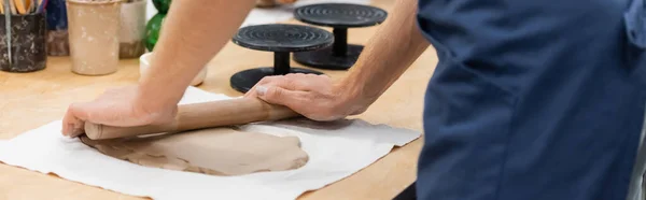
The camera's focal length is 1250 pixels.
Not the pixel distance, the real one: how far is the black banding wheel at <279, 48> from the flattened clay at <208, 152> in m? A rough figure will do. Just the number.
0.3
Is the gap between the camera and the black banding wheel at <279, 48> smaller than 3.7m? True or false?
True
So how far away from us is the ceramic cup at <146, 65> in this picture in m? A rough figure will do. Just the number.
2.2
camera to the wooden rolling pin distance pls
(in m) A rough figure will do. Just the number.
2.0
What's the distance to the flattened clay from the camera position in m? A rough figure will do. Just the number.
2.0
